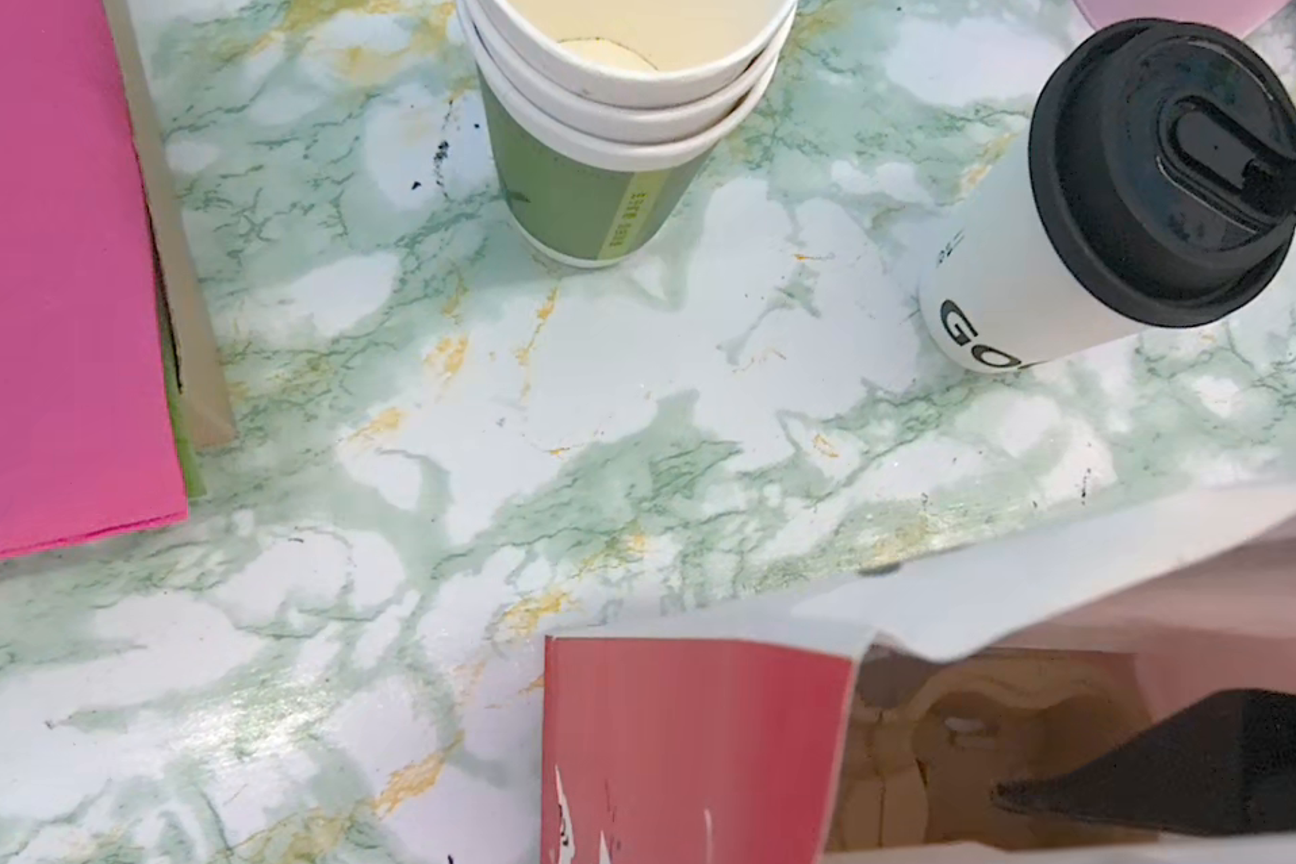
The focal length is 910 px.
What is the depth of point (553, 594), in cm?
33.6
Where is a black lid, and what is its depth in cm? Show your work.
Position in the image: (1173, 168)
Endpoints: (1069, 269), (1269, 69)
Span in the image = sqrt((1269 - 1069)^2 + (269 - 69)^2) = 283 px
Actual span ≈ 8.2 cm
Distance from the camera = focal length * actual span / span in the image = 910 * 8.2 / 283 = 26.4 cm
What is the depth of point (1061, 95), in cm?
27.1
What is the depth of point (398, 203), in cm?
33.4
